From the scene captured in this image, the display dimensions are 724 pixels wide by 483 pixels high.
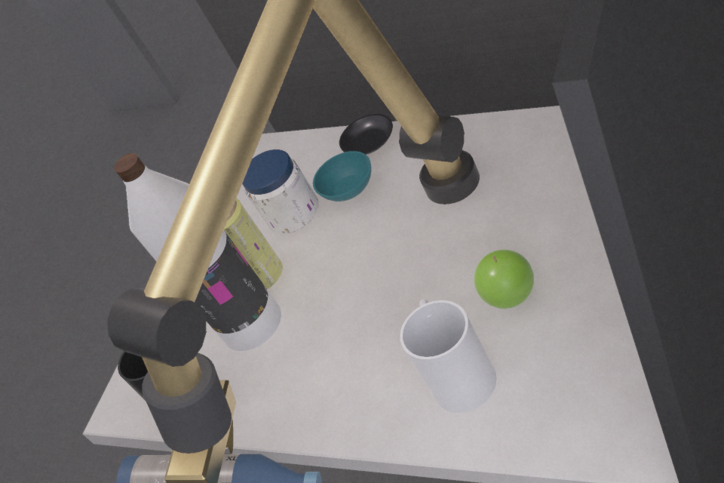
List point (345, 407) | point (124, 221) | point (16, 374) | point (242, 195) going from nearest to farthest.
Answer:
point (345, 407) → point (242, 195) → point (16, 374) → point (124, 221)

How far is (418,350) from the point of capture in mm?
1046

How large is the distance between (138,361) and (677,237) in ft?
2.286

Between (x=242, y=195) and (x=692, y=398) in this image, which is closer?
(x=692, y=398)

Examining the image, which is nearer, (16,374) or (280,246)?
(280,246)

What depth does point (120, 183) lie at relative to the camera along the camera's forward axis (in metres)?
3.195

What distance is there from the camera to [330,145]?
1454 millimetres

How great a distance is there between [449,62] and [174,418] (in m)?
0.800

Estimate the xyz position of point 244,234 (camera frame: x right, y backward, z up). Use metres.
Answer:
(-0.153, -1.226, 0.009)

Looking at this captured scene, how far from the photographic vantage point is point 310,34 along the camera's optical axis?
1.495 m

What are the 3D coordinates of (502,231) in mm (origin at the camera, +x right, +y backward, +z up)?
(179, -1199, 13)

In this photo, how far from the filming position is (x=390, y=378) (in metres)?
1.113

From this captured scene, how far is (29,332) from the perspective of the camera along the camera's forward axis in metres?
2.850

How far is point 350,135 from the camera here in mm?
1436

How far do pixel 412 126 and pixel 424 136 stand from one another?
27mm

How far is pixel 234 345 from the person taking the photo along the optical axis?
4.035ft

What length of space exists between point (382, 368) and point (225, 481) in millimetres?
251
